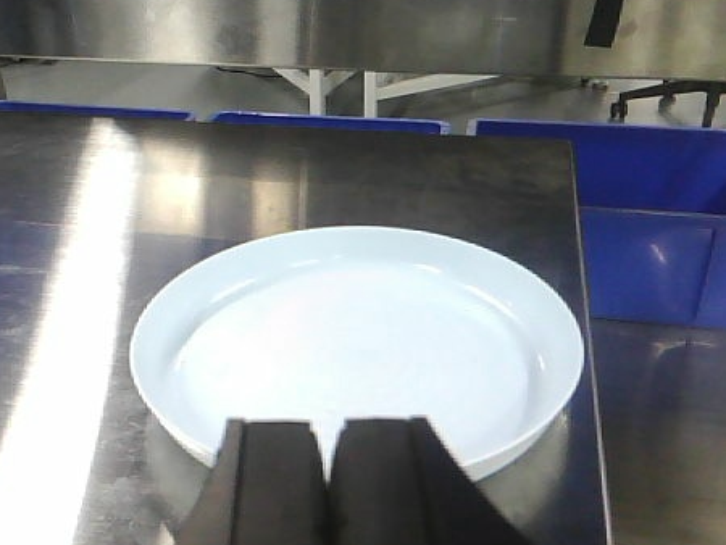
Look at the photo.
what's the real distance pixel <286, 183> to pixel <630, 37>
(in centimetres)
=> Around 24.8 centimetres, point to point.
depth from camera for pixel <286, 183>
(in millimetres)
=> Somewhere near 524 millimetres.
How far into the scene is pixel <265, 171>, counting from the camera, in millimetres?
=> It's roughly 543 millimetres from the lens.
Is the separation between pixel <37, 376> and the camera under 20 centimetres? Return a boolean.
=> false
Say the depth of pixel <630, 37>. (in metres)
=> Depth: 0.540 metres.
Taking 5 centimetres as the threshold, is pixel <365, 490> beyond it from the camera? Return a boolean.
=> true
